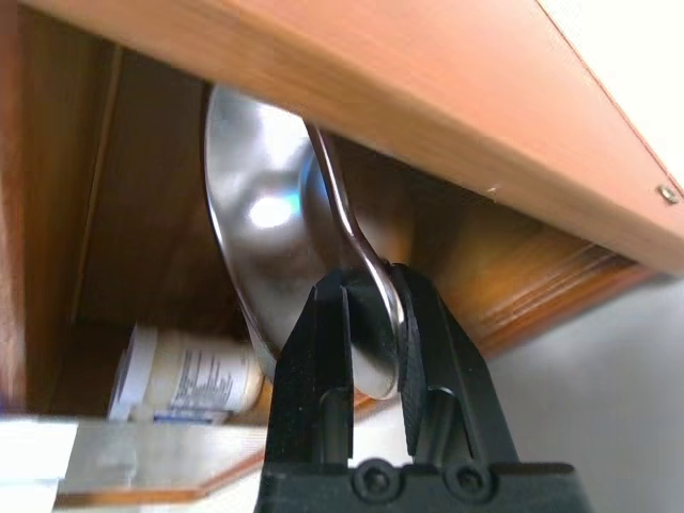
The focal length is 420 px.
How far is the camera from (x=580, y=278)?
0.151m

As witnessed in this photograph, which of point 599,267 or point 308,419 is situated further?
point 599,267

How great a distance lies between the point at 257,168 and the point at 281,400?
8.2cm

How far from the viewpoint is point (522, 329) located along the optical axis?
16.7cm

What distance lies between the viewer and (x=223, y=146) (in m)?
0.134

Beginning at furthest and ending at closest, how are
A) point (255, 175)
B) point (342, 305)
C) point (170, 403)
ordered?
1. point (170, 403)
2. point (255, 175)
3. point (342, 305)

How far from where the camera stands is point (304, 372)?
7.6 centimetres

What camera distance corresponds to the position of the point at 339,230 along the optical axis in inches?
3.77

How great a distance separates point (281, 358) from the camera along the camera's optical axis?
3.13 inches

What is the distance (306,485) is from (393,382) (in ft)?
0.138

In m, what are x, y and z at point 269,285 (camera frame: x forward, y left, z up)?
(0.142, 0.022, -0.011)

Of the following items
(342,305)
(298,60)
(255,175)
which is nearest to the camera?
(298,60)

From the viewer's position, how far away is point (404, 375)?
8.9 centimetres

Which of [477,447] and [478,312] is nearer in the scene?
[477,447]

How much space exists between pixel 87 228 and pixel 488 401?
28.8cm

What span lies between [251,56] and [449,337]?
60 millimetres

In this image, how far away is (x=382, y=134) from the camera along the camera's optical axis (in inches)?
3.01

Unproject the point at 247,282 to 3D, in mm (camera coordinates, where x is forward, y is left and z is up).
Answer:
(145, 30, -10)

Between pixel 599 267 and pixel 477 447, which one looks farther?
pixel 599 267

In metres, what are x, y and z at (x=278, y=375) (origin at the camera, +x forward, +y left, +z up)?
(0.076, 0.010, -0.022)

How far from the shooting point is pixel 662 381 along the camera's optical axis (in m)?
0.127
